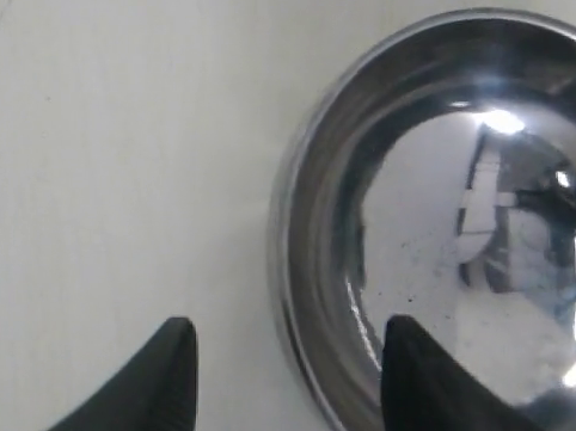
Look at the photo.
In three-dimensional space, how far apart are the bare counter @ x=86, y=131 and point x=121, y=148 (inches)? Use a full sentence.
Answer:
Measured in 3D, the distance from the bare counter @ x=86, y=131 to point x=121, y=148 is 0.5in.
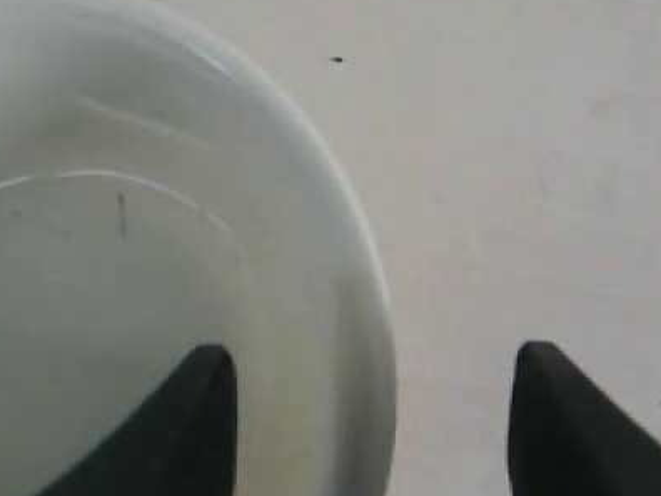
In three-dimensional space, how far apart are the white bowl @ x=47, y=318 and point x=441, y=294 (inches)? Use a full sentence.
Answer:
Measured in 3D, the distance from the white bowl @ x=47, y=318 to point x=441, y=294 is 3.1in.
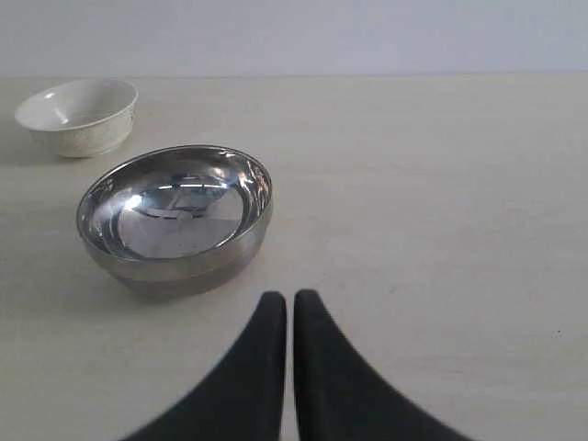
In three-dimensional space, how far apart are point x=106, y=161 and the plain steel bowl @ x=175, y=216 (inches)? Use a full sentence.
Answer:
Measured in 3D, the distance from point x=106, y=161 to the plain steel bowl @ x=175, y=216 is 6.2in.
